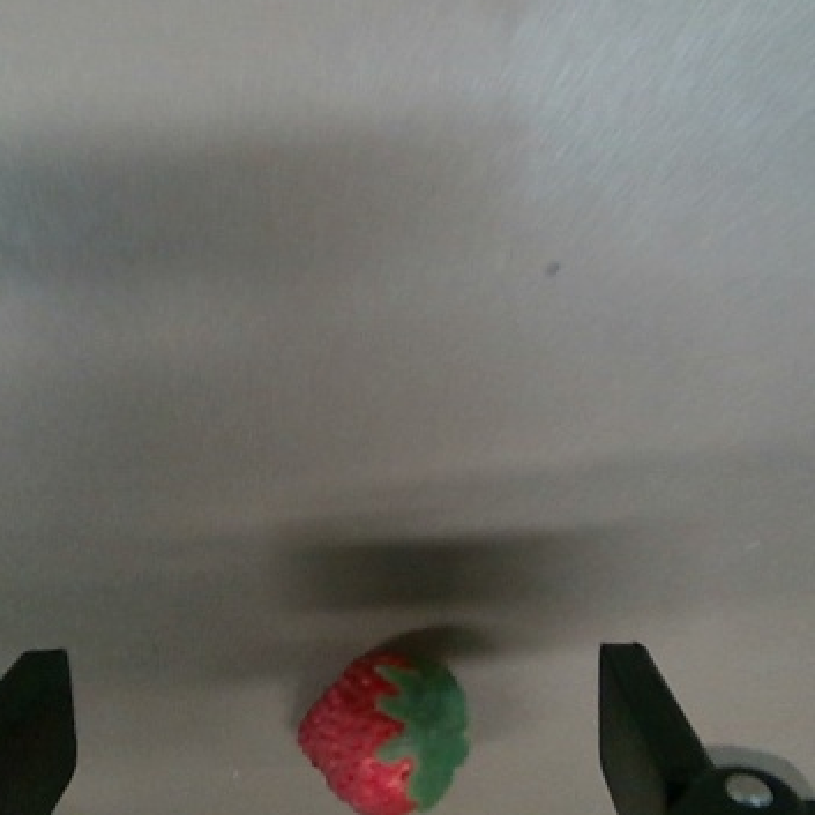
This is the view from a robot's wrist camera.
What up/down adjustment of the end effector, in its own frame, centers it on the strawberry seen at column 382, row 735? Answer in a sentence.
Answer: The gripper's vertical error to the strawberry seen at column 382, row 735, expressed in its own frame, is 2.2 cm down.
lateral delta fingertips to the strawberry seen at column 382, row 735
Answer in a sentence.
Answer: For the fingers to line up with the strawberry seen at column 382, row 735, the hand should shift 0.8 cm right.
